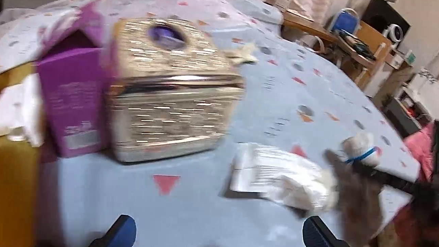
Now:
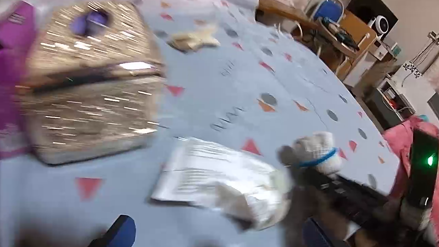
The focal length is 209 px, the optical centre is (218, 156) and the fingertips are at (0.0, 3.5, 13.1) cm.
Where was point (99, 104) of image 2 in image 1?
[189, 108]
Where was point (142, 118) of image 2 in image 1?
[220, 122]
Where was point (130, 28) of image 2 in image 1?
[205, 44]
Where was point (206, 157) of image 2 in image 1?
[269, 157]
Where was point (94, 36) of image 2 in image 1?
[176, 48]
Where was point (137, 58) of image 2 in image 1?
[223, 70]
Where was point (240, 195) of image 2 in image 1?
[300, 186]
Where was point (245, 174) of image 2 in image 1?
[302, 170]
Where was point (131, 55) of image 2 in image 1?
[217, 68]
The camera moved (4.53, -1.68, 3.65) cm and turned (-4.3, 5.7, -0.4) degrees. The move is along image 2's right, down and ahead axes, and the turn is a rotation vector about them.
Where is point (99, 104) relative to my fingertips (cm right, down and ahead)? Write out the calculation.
In image 1: (189, 108)
Lens distortion: too large to triangulate
Depth: about 13.0 cm
Right of the camera: about -8.6 cm
Down from the camera: about -3.8 cm
From the fingertips = (right, down, depth) - fingertips = (-8.6, -3.8, 13.0) - (0.0, 3.5, 13.1) = (-8.6, -7.3, -0.1) cm
Between the fingers? no
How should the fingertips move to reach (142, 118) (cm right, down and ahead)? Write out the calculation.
In image 1: (220, 122)
Lens distortion: too large to triangulate
Depth: about 16.5 cm
Right of the camera: about -6.4 cm
Down from the camera: about -3.2 cm
From the fingertips = (right, down, depth) - fingertips = (-6.4, -3.2, 16.5) - (0.0, 3.5, 13.1) = (-6.4, -6.7, 3.4) cm
Between the fingers? no
